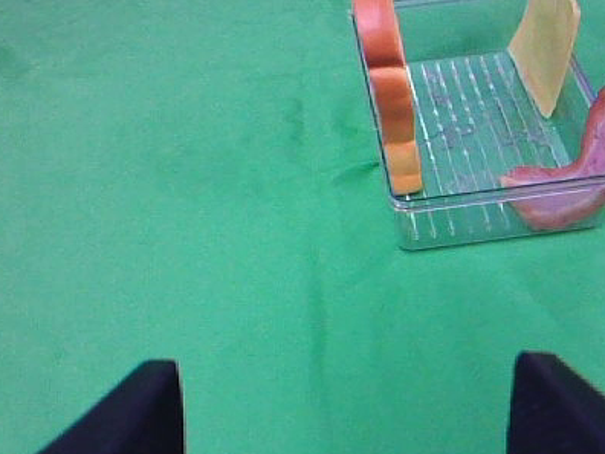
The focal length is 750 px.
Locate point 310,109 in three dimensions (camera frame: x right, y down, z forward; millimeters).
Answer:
(6, -83, 532)

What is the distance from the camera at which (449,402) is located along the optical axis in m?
0.380

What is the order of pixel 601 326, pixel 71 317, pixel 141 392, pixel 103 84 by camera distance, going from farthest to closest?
pixel 103 84, pixel 71 317, pixel 601 326, pixel 141 392

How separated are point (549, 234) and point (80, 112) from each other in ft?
1.106

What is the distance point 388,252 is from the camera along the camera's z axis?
17.46 inches

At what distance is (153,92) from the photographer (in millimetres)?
560

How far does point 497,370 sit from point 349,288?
9.4 cm

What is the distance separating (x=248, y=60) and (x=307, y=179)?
0.445ft

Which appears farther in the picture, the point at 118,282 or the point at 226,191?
the point at 226,191

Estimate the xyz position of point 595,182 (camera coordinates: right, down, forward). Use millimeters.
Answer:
(159, -24, 403)

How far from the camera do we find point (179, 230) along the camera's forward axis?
0.472 m

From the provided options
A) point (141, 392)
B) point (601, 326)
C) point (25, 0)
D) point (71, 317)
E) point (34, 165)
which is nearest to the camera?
point (141, 392)

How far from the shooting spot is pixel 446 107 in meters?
0.519

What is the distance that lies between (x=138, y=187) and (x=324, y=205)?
0.408 ft

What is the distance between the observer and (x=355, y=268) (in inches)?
17.28

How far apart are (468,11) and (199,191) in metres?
0.229

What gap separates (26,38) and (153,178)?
0.672 feet

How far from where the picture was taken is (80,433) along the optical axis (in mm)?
94

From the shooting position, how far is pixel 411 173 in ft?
1.488

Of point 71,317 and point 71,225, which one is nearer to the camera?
point 71,317

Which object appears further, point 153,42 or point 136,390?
point 153,42

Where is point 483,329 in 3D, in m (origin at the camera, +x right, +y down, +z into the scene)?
(0.098, 0.055, 0.404)

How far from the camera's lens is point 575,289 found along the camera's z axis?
0.414m
